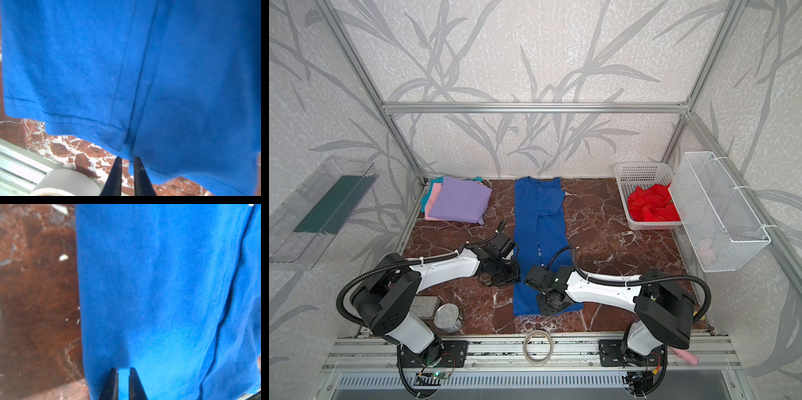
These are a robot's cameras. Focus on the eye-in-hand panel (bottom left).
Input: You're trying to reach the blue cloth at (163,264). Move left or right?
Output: Easy: right.
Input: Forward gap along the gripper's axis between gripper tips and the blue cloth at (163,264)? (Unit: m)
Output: 0.018 m ahead.
